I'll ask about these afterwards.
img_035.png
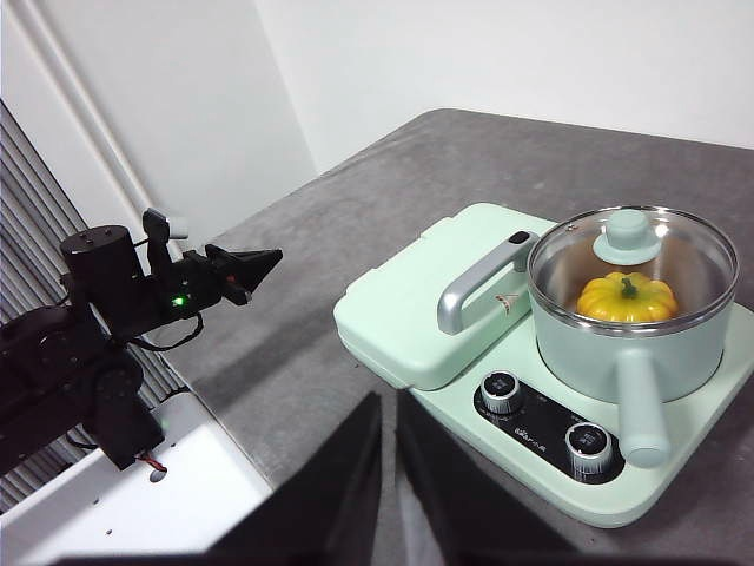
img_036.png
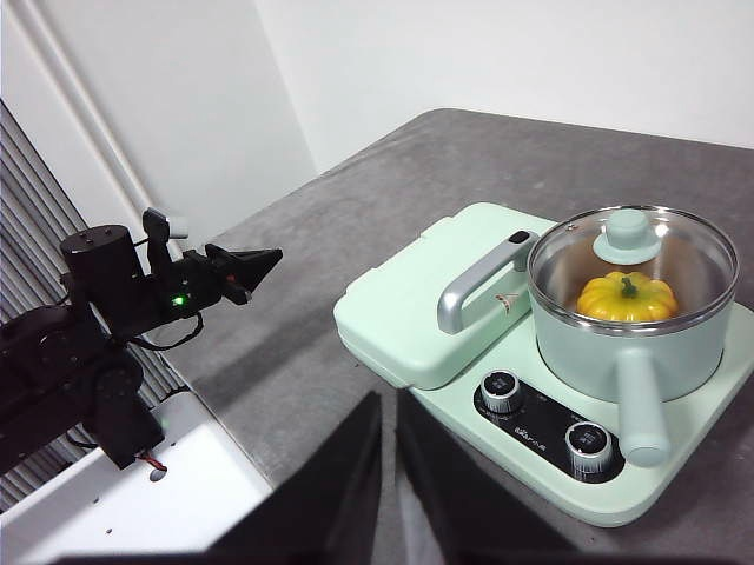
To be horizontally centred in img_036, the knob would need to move left.
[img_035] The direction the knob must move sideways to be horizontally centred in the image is left.
